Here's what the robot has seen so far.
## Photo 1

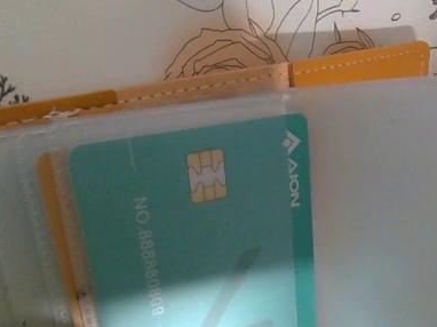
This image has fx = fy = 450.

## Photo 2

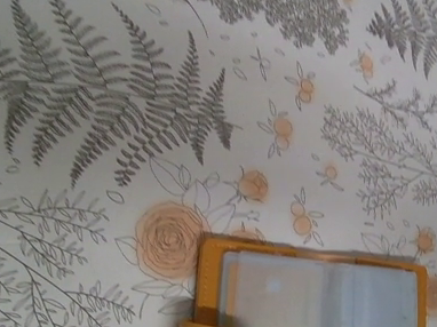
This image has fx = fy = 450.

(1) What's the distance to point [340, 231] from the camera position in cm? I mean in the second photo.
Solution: 27.2 centimetres
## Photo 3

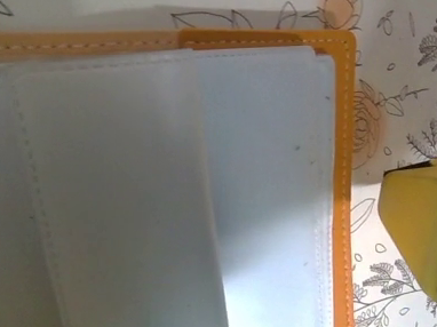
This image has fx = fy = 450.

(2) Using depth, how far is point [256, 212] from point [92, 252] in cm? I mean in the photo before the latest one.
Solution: 9.2 centimetres
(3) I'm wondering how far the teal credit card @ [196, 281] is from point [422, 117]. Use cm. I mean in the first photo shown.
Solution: 5.6 centimetres
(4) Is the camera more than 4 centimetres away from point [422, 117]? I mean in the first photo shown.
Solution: yes
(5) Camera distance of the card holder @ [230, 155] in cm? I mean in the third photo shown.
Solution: 10.7 centimetres
